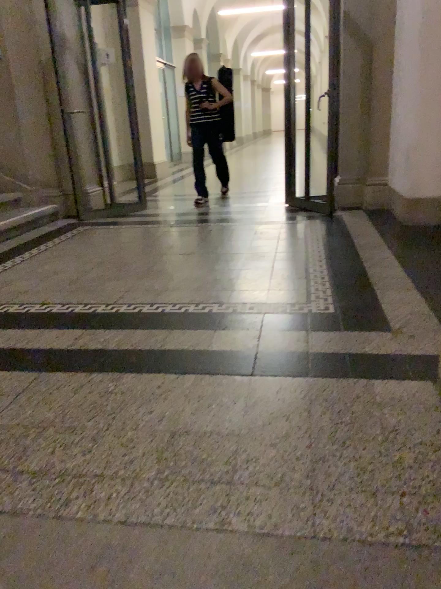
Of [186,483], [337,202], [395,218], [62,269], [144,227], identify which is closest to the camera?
[186,483]

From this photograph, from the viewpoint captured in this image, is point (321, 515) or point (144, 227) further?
point (144, 227)

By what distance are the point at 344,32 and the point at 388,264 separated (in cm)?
255

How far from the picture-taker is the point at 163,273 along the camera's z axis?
3.01 meters

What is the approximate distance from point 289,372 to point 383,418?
39 cm

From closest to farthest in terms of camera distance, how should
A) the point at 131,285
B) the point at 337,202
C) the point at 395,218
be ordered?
the point at 131,285 → the point at 395,218 → the point at 337,202

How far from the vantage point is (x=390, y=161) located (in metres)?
4.14

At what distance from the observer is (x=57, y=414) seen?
1562mm

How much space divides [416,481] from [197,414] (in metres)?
0.64

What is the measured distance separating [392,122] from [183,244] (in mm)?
1957

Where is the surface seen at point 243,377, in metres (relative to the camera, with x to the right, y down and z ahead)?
(0.08, 0.31, 1.73)

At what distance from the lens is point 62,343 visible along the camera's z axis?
2.10m

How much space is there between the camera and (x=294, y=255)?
10.5ft

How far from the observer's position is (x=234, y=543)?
104 cm

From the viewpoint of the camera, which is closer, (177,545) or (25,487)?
(177,545)

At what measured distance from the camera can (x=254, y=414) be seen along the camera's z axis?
150cm

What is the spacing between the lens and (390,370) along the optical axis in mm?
1713

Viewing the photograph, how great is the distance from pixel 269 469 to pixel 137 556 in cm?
39

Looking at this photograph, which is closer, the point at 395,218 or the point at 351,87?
the point at 395,218

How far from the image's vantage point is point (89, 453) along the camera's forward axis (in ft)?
4.46

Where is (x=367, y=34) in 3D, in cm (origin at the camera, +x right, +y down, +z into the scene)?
(131, -224, 432)

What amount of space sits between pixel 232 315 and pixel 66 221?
3218mm

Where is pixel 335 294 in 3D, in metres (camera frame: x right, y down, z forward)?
(0.58, 0.03, 2.47)
